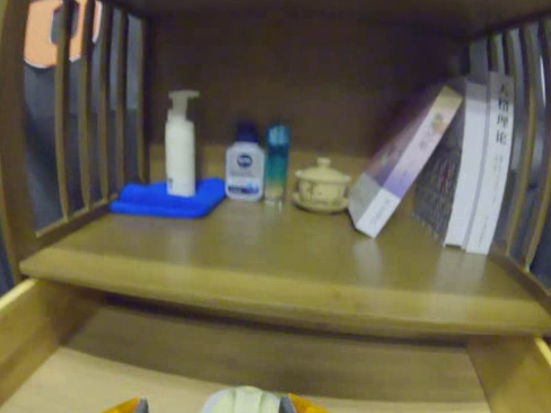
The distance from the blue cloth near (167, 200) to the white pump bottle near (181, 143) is 10.6 centimetres.
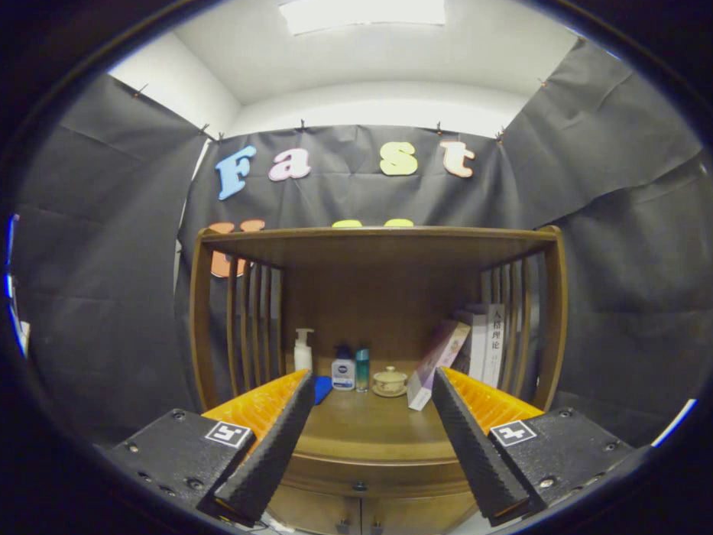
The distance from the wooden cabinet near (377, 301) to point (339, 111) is 154.2 centimetres.
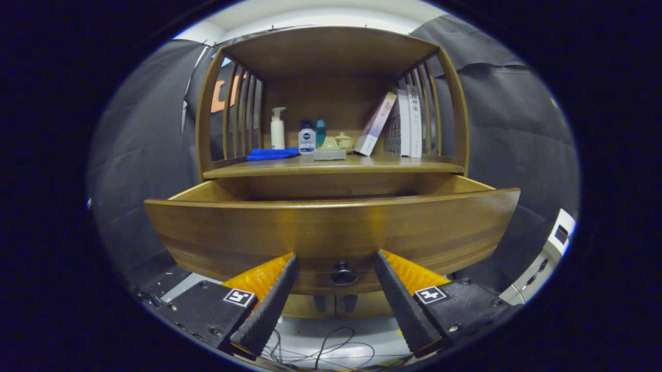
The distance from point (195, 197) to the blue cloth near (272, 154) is 28.5 centimetres.
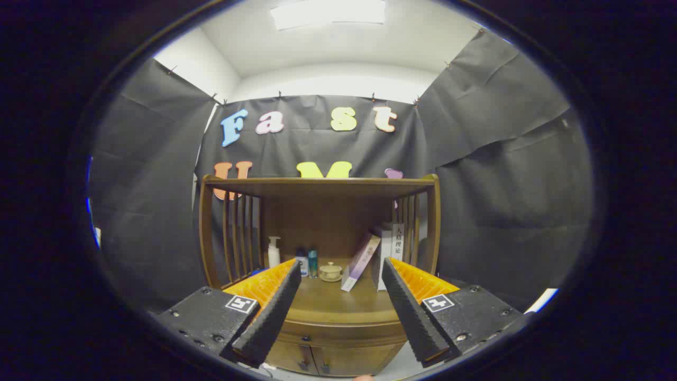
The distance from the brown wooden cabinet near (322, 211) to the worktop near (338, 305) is 39.2 centimetres.
